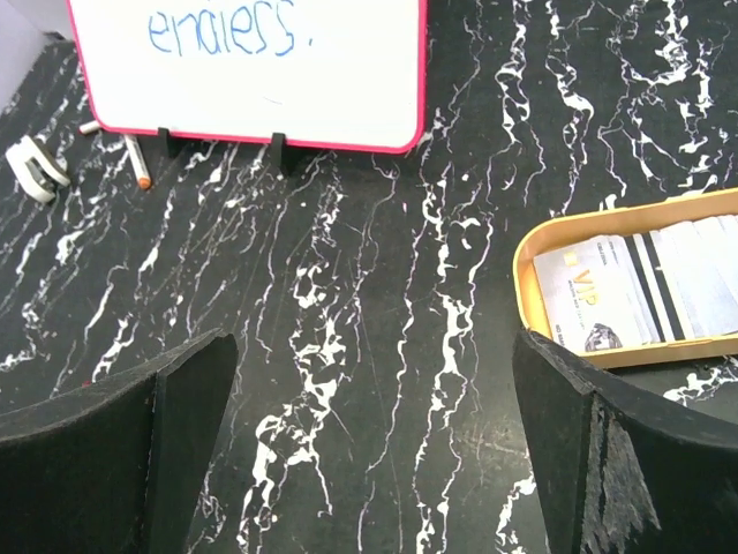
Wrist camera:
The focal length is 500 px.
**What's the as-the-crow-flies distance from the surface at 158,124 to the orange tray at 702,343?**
Somewhere around 551 mm.

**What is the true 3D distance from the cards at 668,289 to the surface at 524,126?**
Straight line: 197 mm.

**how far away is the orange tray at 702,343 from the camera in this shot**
Looks like 290 mm.

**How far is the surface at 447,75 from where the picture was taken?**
Around 502 mm.

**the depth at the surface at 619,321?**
The camera is 324 mm from the surface at 619,321.

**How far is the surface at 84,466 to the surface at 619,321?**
325 mm

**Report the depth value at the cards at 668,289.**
The depth is 325 mm.

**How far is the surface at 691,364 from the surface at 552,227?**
Approximately 128 mm.

